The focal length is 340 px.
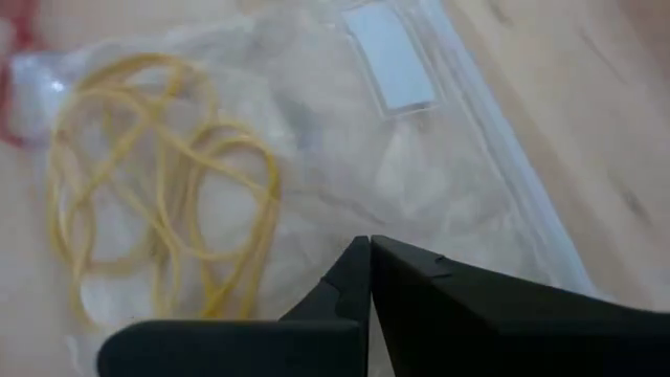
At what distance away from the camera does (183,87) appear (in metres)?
0.123

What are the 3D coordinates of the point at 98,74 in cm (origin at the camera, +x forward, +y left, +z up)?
(12.3, 8.7, 4.2)

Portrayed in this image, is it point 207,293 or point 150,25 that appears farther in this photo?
point 150,25

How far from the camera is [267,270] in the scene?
0.359 feet

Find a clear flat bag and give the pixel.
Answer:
(440, 157)

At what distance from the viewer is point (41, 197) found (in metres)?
0.111

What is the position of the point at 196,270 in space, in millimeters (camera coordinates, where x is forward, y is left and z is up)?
(107, 44, -25)

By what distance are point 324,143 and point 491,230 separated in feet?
0.215

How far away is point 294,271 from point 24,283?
0.083 metres

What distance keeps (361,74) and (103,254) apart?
0.108 metres

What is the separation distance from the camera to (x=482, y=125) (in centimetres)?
12.6

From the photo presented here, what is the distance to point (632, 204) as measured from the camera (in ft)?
0.399

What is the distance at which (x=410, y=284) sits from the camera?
69 millimetres

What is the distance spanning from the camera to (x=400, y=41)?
13.4cm

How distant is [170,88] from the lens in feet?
0.403

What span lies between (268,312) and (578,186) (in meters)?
0.118

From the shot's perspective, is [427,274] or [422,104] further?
[422,104]

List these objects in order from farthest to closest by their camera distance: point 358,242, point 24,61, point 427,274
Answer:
1. point 24,61
2. point 358,242
3. point 427,274
